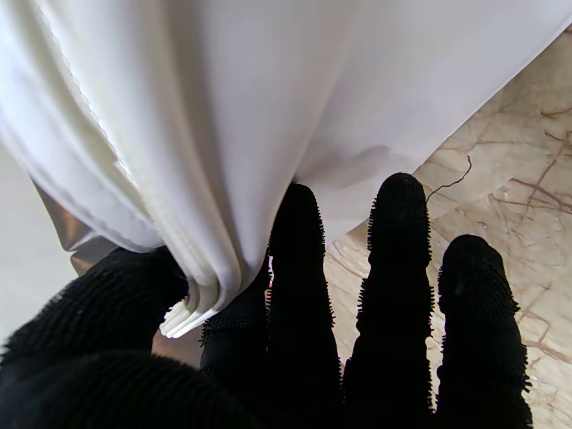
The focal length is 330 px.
What's the 3D distance the point at (528,268) to the point at (261,203)?

About 5.3in.

What's the 3D distance the point at (571,313) to the point at (521,298)?

About 0.8in.

What's the 3D distance the point at (211,250) to the point at (535,279)?

About 5.9in.

